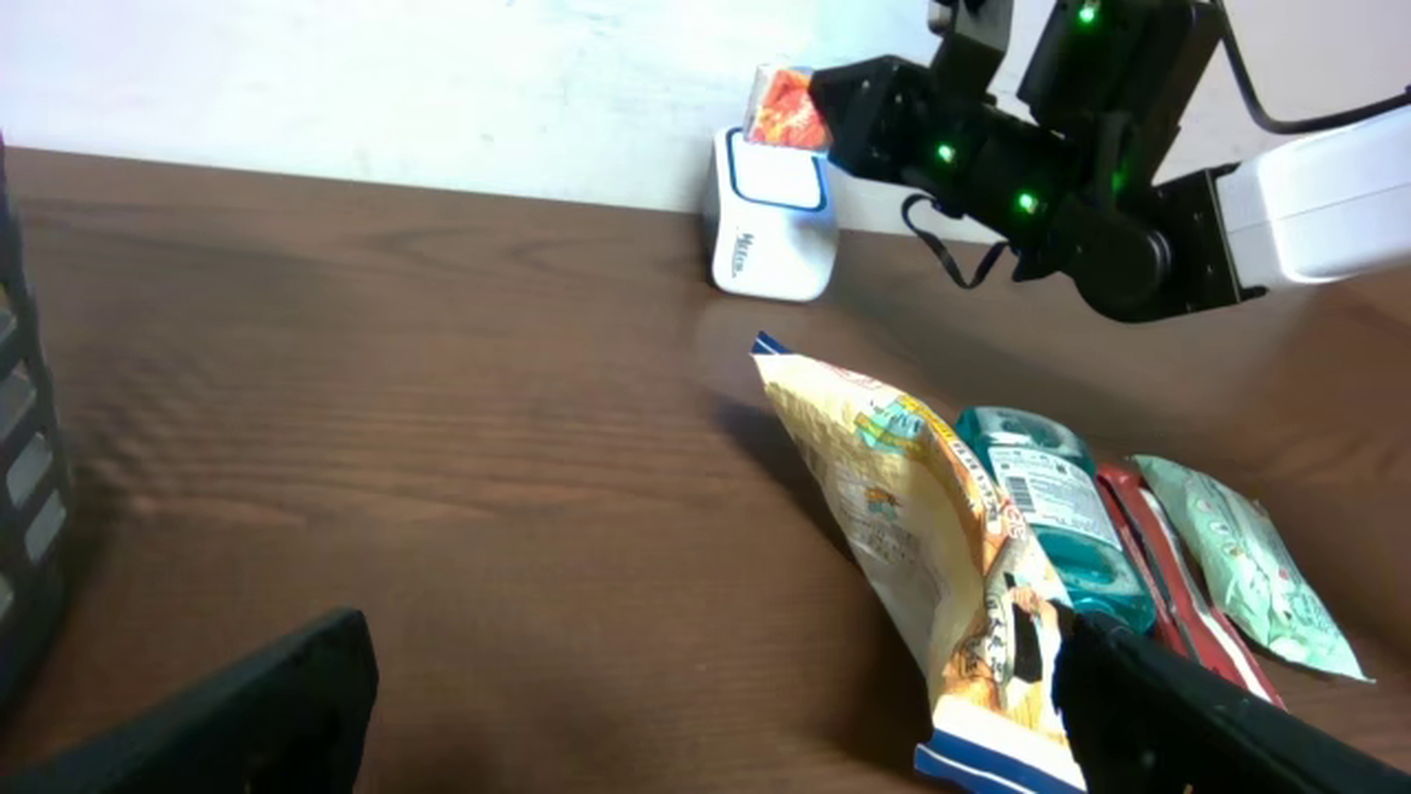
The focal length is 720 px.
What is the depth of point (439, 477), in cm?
32.2
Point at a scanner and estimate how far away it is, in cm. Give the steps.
Position in the image: (772, 221)
Edges: (713, 208), (834, 220)
Size in pixels = √((834 - 713)² + (220 - 208)²) = 122 px
Actual size ≈ 8.5 cm
Depth = focal length · actual size / size in pixels = 720 · 8.5 / 122 = 50.2 cm
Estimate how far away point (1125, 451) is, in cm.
46.1
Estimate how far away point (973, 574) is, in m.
0.222
